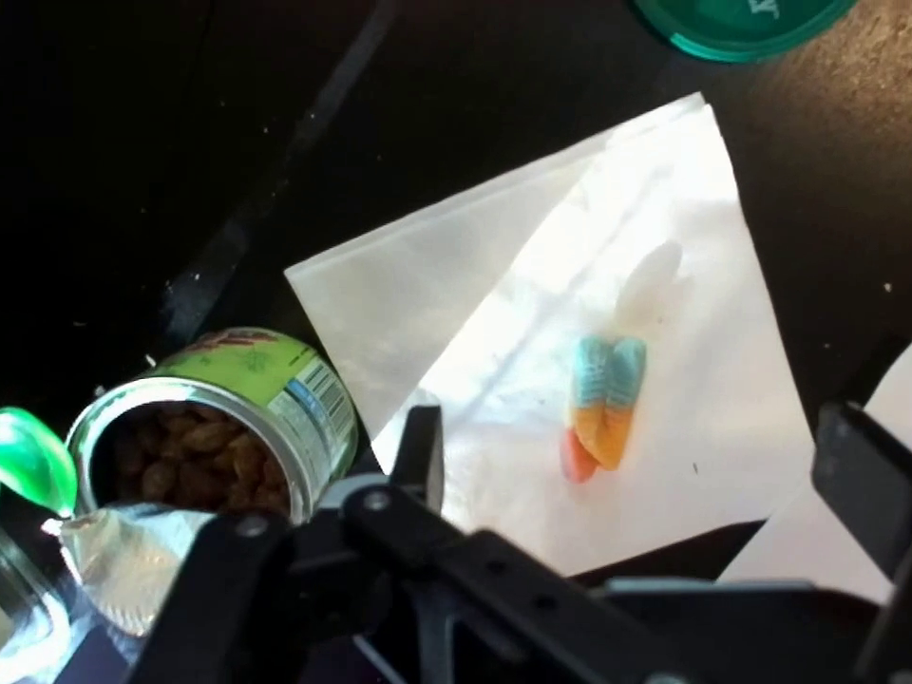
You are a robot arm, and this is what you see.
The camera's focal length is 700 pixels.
The napkin width (cm)?
Answer:
approximately 17 centimetres
Checking: how far is the napkin from my camera right now (cm)?
Answer:
approximately 28 centimetres
Tell me how far into the scene the can sits, measured from the camera. Give it in cm.
Answer:
approximately 25 centimetres
